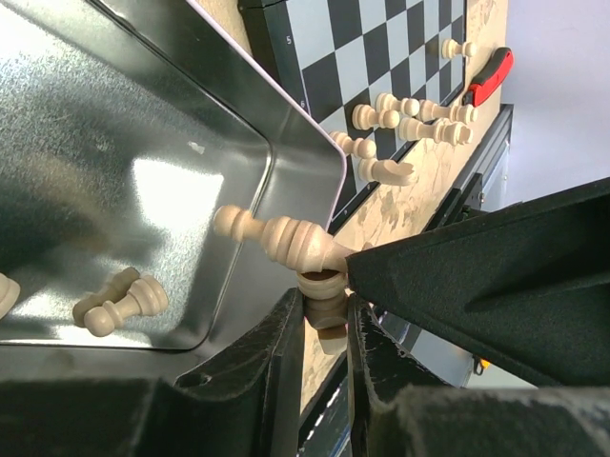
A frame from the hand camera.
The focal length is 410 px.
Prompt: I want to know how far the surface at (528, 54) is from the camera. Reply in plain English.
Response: The depth is 63.0 centimeters.

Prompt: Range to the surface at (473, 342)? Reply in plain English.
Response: That's 11.1 centimeters.

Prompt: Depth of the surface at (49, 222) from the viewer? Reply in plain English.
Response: The depth is 14.6 centimeters.

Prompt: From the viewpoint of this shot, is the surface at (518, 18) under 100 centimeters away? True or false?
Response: True.

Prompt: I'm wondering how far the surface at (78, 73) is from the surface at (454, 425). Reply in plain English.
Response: Looks like 15.6 centimeters.

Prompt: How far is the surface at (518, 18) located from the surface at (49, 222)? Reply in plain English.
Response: That's roughly 70.2 centimeters.

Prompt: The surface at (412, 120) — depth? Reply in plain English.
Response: About 31.0 centimeters.

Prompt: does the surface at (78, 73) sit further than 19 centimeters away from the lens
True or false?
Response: False.

